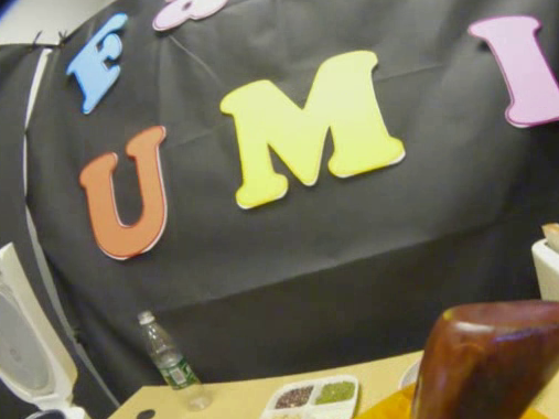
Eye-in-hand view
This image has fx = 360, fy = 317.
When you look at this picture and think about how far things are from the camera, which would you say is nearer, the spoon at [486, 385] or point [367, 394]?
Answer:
From the camera's viewpoint, the closer of the spoon at [486, 385] and point [367, 394] is the spoon at [486, 385].
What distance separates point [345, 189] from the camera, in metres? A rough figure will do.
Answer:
In this image, the depth of point [345, 189] is roughly 0.68 metres.
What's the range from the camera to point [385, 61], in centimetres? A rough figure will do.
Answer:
The camera sees point [385, 61] at a depth of 67 centimetres.
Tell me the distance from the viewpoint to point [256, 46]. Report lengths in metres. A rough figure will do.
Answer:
Point [256, 46] is at a depth of 0.78 metres.
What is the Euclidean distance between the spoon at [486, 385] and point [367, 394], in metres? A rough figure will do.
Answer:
Going straight from the spoon at [486, 385] to point [367, 394] covers 0.50 metres.
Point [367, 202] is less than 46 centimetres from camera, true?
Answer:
Nope
